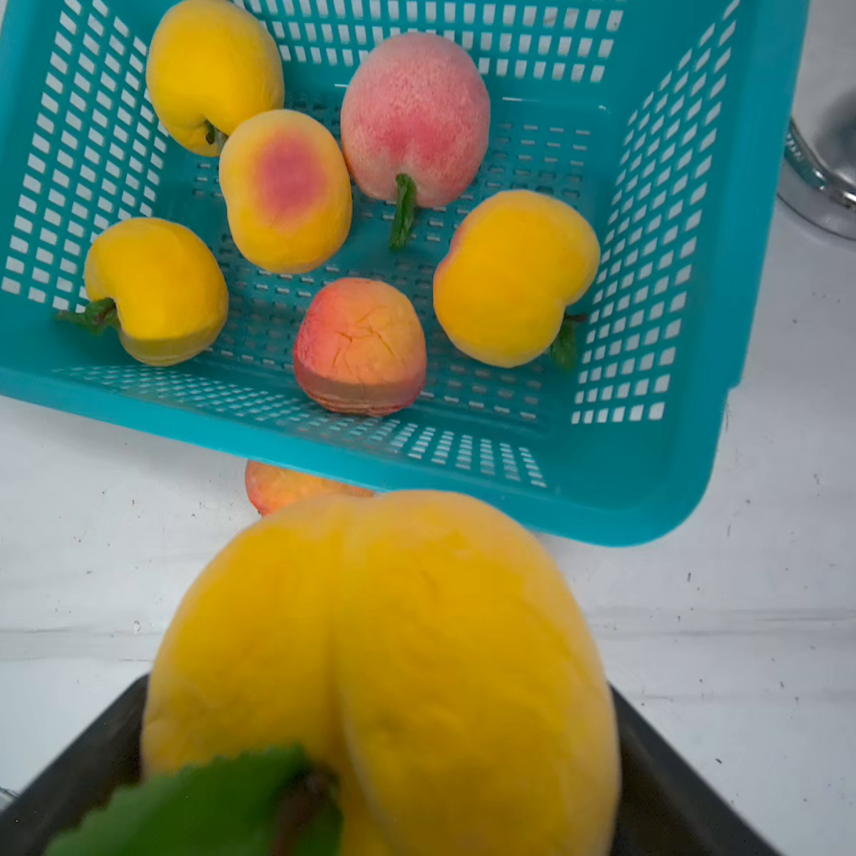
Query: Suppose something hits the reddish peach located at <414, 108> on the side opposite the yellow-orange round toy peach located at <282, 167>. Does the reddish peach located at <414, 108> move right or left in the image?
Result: left
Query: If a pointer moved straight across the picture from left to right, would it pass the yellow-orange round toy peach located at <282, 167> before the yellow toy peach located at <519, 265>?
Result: yes
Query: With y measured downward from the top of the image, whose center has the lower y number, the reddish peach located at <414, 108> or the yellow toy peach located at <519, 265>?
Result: the reddish peach
